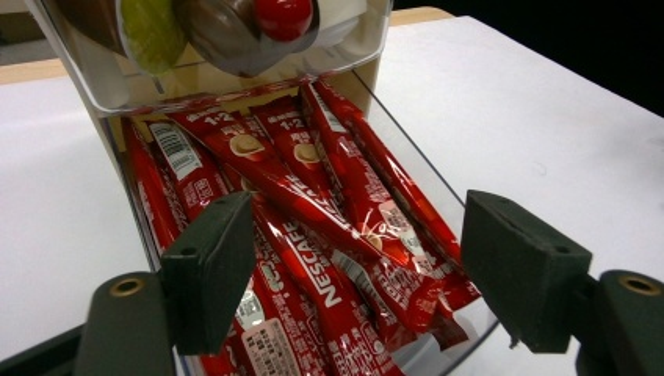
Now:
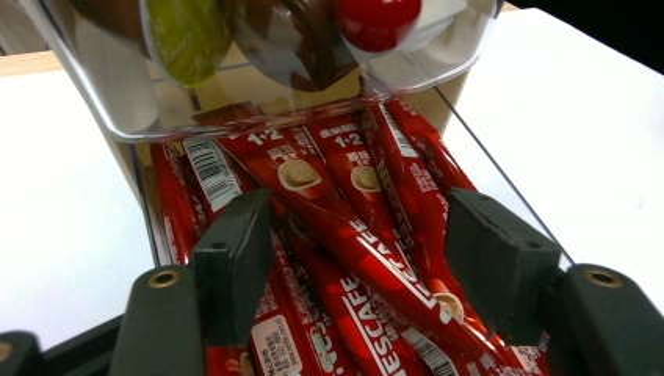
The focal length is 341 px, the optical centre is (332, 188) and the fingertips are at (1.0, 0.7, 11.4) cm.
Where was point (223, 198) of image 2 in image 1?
[185, 169]
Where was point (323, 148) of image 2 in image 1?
[271, 131]
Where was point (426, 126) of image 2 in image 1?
[353, 108]
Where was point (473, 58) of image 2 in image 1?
[380, 49]
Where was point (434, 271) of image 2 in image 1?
[360, 217]
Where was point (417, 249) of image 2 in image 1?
[346, 201]
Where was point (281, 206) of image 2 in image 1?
[233, 170]
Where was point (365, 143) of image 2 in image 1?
[306, 126]
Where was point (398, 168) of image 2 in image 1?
[329, 140]
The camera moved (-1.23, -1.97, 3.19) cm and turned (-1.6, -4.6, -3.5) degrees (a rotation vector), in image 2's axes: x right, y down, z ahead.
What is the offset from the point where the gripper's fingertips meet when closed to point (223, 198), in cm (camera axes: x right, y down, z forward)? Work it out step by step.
Match in image 1: (185, 169)
Lens distortion: small
Without the rotation = (185, 169) rotated by (1.6, 4.6, 3.5) degrees = (218, 152)
Parallax in y = 152 - 198 = -46 px
Pixels from centre = 152 - 188 = -36 px
Depth = (focal length · move down - pixels from centre · move ahead) / parallax = (341 · (-1.97) - (-36) · 3.19) / (-46) = (-671.77 - (-114.84)) / (-46) = -556.93 / (-46) = 12.1 cm
Right of the camera = (x - centre x) · depth / focal length = (223 - 332) · 12.1 / 341 = -3.9 cm
Down from the camera = (y - centre y) · depth / focal length = (198 - 188) · 12.1 / 341 = 0.4 cm
From the fingertips = (right, down, depth) - fingertips = (-3.9, 0.4, 12.1) - (1.0, 0.7, 11.4) = (-4.9, -0.3, 0.7) cm
Between the fingers? maybe
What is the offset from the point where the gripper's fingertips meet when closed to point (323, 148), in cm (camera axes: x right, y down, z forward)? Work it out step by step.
Match in image 1: (271, 131)
Lens distortion: small
Without the rotation = (271, 131) rotated by (1.6, 4.6, 3.5) degrees = (303, 119)
Parallax in y = 119 - 148 = -29 px
Pixels from centre = 119 - 188 = -69 px
Depth = (focal length · move down - pixels from centre · move ahead) / parallax = (341 · (-1.97) - (-69) · 3.19) / (-29) = (-671.77 - (-220.11)) / (-29) = -451.66 / (-29) = 15.6 cm
Right of the camera = (x - centre x) · depth / focal length = (323 - 332) · 15.6 / 341 = -0.4 cm
Down from the camera = (y - centre y) · depth / focal length = (148 - 188) · 15.6 / 341 = -1.8 cm
From the fingertips = (right, down, depth) - fingertips = (-0.4, -1.8, 15.6) - (1.0, 0.7, 11.4) = (-1.4, -2.5, 4.2) cm
Between the fingers? no
